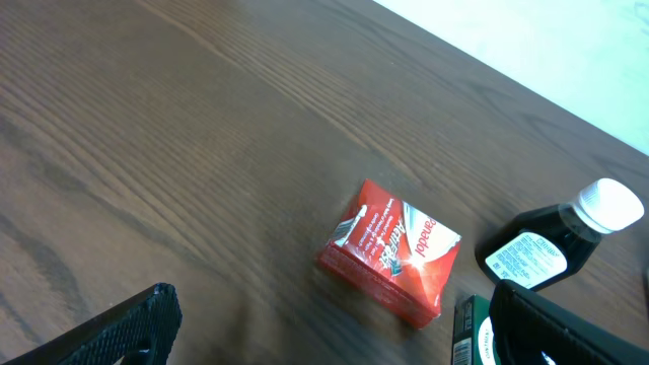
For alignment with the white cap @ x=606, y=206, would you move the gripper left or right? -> right
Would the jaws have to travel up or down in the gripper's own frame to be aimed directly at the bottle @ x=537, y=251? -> down
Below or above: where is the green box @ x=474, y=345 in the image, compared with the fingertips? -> below
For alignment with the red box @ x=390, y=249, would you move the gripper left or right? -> right
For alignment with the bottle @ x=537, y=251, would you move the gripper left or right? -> right
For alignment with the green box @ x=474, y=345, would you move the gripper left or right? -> right
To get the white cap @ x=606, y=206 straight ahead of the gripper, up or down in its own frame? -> down
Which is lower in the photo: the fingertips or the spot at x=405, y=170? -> the fingertips
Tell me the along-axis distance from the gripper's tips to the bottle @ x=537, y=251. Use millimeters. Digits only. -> 116
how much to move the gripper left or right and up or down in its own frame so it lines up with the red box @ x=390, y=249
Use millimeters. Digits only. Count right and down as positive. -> [44, 64]
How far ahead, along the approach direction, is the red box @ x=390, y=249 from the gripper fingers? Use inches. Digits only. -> 4.2
